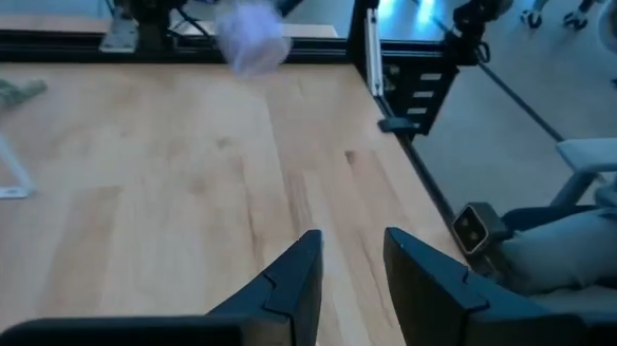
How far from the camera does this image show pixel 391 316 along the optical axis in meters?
0.324

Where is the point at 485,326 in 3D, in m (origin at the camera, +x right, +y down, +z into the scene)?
(0.028, 0.024, 0.052)

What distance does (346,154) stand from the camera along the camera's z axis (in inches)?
19.21

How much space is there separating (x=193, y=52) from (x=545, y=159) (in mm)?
2111

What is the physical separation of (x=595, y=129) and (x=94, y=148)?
2.885 meters

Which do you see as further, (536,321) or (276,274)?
(276,274)

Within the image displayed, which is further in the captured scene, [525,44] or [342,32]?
[525,44]

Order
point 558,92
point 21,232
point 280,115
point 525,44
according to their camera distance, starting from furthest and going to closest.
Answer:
1. point 525,44
2. point 558,92
3. point 280,115
4. point 21,232

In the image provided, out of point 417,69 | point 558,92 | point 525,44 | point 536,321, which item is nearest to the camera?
point 536,321

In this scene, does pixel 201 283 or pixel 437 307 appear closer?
pixel 437 307

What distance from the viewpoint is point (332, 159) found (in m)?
0.475

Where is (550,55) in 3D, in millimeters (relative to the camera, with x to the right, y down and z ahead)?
(2226, -1082, 3062)

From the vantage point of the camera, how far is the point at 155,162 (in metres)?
0.435

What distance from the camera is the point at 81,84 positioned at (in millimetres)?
532

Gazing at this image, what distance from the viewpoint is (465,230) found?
1.238ft

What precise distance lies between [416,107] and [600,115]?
247.4 cm

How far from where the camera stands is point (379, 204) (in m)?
0.426

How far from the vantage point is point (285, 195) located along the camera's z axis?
0.420 meters

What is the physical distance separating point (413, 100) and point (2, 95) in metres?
0.719

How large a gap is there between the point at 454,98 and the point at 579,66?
1555 mm

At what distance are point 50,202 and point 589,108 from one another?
3.172m

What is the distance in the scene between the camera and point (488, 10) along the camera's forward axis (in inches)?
26.11

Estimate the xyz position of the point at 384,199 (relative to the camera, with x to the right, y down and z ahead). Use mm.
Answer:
(96, 34, 433)
